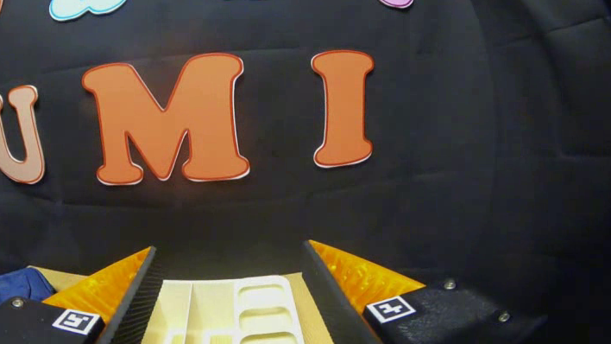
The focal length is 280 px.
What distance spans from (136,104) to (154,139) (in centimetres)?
11.2

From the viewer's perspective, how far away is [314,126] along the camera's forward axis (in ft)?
2.37

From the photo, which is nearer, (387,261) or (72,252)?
(72,252)

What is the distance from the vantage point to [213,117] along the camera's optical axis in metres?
0.64

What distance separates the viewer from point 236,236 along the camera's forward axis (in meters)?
0.73

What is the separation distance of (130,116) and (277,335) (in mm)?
648

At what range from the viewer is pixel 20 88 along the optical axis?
461mm

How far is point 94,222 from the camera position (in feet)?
2.01

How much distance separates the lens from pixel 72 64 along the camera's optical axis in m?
0.50

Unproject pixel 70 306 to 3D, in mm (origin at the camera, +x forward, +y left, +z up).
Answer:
(69, 81, -67)

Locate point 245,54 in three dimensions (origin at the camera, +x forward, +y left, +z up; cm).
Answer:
(63.5, 13.8, 32.9)

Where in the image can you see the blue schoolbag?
[1, 291]

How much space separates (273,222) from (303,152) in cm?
22.4

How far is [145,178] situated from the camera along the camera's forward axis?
0.62 m

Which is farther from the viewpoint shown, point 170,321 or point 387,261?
point 387,261

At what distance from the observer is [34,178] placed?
0.54 meters

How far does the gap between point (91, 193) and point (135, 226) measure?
16.2cm

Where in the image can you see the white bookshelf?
(234, 330)
